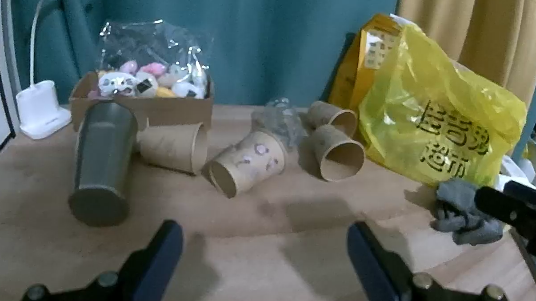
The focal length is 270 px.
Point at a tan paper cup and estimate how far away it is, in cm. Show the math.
Position in the image: (258, 158)
Opposite edges: (212, 180), (282, 144)
Size in the image = sqrt((282 - 212)^2 + (180 - 144)^2) = 79 px
Physical size: about 10.4 cm
Distance from the camera = focal length * physical size / size in the image = 270 * 10.4 / 79 = 35.5 cm
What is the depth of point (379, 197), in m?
0.40
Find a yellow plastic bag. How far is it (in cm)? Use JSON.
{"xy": [435, 122], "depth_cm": 42.5}
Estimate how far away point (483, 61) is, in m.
0.56
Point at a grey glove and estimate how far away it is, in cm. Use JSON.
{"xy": [458, 214], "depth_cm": 34.1}
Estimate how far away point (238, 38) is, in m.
0.52
